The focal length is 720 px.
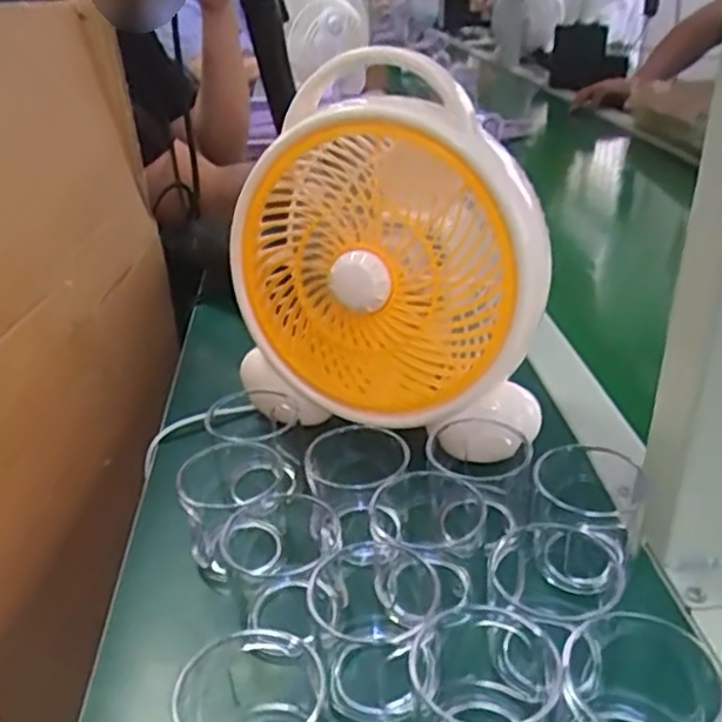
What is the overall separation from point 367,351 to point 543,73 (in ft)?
6.046

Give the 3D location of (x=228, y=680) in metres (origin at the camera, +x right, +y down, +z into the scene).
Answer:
(-0.061, 0.147, 0.334)

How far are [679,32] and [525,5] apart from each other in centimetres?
130.3

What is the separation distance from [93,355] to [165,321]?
0.081m

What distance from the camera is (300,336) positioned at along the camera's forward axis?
52.9cm

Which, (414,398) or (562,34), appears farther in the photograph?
(562,34)

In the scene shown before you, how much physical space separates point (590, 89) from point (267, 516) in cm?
144.6

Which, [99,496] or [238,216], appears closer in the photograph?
[238,216]

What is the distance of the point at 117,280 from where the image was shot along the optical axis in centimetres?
71.9

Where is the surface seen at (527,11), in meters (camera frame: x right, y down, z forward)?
(0.563, -1.184, 2.452)

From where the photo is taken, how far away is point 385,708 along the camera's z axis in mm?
324

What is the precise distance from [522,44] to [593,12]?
42.5 centimetres

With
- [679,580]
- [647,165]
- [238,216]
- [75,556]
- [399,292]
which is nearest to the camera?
[679,580]

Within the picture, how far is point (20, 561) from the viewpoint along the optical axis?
2.262 ft

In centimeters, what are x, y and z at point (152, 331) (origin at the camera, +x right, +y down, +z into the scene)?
(-20.9, -3.0, 72.6)

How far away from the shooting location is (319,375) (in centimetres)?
50.8

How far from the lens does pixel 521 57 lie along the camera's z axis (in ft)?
7.575

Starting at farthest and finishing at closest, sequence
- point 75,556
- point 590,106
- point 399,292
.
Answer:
point 590,106, point 75,556, point 399,292

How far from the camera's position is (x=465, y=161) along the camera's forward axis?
1.315ft

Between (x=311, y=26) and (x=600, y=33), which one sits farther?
(x=311, y=26)

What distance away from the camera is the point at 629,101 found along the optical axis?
57.16 inches

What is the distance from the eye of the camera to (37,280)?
717 millimetres

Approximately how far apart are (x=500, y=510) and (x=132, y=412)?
419 millimetres
